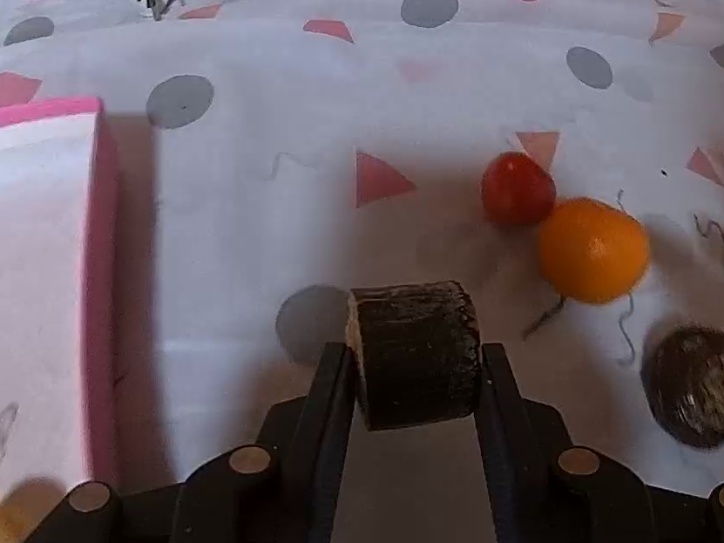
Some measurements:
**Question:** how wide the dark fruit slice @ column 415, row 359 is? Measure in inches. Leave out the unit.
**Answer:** 1.0

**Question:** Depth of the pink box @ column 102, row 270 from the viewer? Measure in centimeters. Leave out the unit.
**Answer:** 14.1

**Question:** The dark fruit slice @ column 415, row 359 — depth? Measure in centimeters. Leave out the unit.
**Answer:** 10.6

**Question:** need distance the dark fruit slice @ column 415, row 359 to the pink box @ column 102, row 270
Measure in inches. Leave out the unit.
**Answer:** 3.9

